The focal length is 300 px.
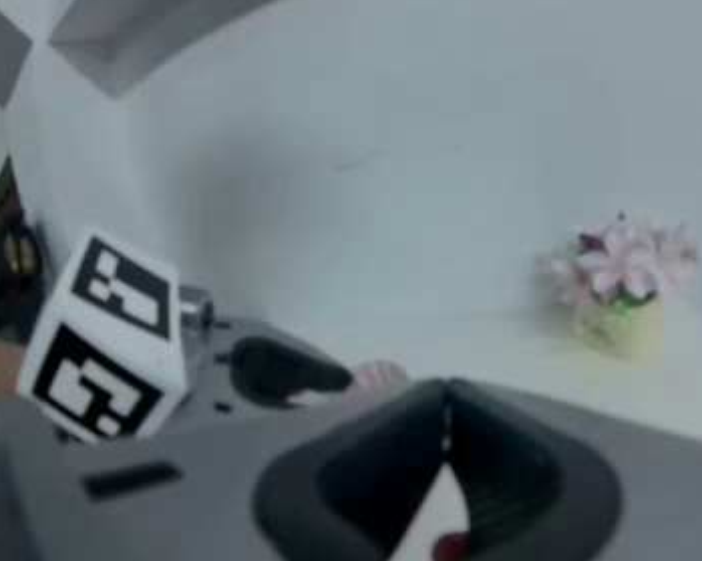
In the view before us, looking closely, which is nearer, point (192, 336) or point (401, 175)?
point (192, 336)

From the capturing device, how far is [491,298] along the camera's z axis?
47.8 centimetres

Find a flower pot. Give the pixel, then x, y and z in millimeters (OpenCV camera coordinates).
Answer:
(620, 274), at (267, 3, 227)

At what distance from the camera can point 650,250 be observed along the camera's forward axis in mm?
211

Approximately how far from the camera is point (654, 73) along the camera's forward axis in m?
0.219

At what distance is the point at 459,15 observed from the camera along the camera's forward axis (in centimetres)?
30.4

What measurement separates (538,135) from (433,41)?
206mm

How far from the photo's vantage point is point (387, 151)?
0.437 metres

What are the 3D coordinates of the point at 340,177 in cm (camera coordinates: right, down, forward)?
(-2.1, -16.7, 48.9)

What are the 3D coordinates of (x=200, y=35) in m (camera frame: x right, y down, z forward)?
(-0.322, -0.443, 0.473)

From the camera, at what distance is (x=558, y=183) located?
0.354 metres

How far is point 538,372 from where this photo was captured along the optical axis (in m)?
0.350

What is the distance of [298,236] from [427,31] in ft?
1.343

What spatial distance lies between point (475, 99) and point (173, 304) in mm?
417

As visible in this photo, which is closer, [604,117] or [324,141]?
[604,117]

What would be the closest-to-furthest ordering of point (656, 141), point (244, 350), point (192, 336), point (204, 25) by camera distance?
point (192, 336) → point (244, 350) → point (656, 141) → point (204, 25)

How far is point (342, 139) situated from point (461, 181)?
201mm

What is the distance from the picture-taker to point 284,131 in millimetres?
492
